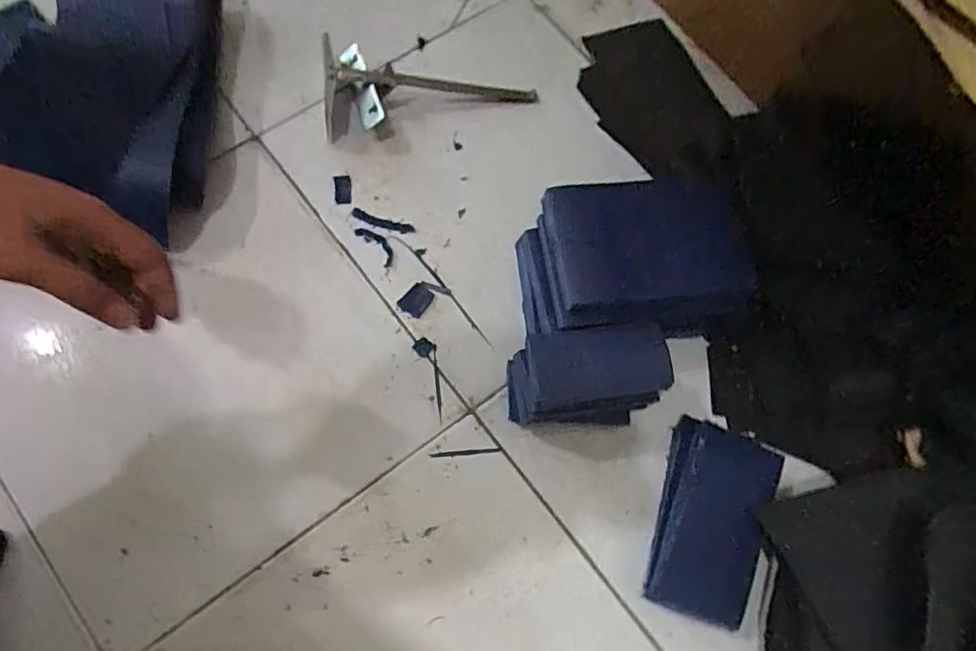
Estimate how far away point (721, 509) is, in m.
0.515
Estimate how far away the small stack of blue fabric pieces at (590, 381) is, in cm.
53.2
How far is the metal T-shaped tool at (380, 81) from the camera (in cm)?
63.2
